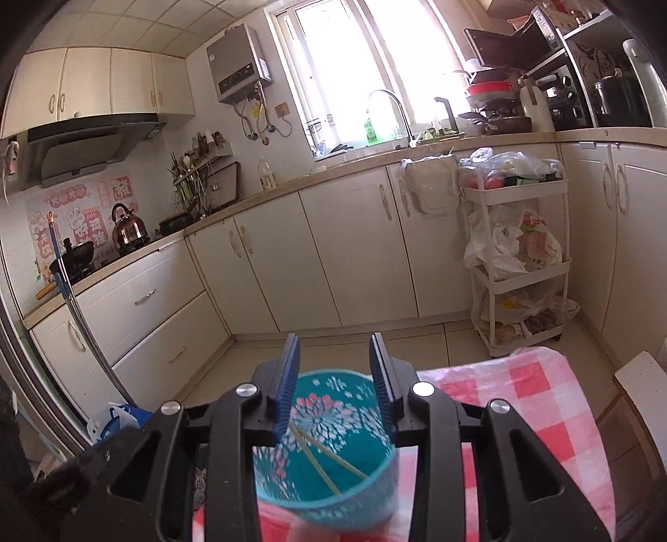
distance from camera to pixel (228,202): 156.0 centimeters.
closer: pixel (400,355) or pixel (264,102): Pixel (400,355).
pixel (434,344) distance to camera: 100.8 centimeters.
farther from viewpoint pixel (224,349) vs pixel (498,191): Pixel (224,349).
